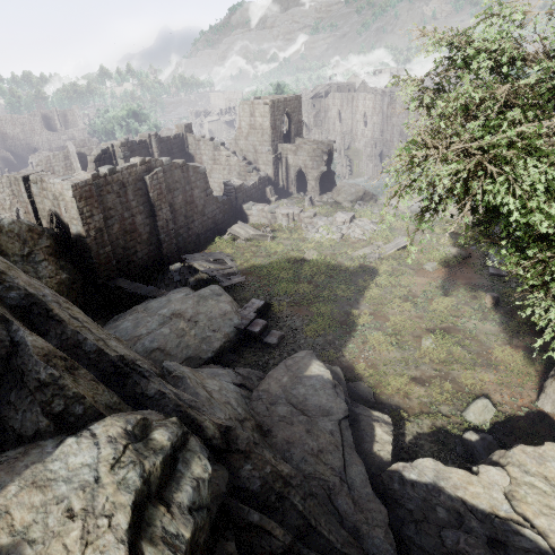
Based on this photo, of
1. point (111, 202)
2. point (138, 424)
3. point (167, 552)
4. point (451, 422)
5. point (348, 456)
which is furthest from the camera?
point (111, 202)

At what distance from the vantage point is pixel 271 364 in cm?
1527

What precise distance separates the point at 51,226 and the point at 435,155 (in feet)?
72.0

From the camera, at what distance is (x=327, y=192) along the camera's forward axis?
38224 millimetres

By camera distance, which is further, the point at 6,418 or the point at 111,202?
the point at 111,202

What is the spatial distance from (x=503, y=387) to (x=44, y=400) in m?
13.7

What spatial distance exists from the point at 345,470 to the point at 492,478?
3080mm

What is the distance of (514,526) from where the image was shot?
25.6 feet

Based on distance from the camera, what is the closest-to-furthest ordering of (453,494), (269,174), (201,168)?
(453,494), (201,168), (269,174)

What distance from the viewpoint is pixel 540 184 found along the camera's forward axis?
6234 mm

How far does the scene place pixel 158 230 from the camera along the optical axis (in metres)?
23.5

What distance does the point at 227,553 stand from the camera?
541cm

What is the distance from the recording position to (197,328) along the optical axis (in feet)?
52.3

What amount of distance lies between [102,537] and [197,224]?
2480 cm

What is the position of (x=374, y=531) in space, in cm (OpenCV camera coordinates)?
(191, 505, 778)

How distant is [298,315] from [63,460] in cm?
1389

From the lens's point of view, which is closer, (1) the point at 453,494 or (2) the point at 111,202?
(1) the point at 453,494

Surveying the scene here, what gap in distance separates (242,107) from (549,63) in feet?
112

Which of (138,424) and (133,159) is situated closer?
(138,424)

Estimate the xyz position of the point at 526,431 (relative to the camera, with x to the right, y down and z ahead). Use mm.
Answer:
(7278, 4465, 11541)

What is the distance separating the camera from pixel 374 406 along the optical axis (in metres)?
12.9

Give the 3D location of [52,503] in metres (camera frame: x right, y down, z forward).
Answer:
(-2.69, 2.67, 4.33)

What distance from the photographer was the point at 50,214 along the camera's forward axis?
66.6 ft
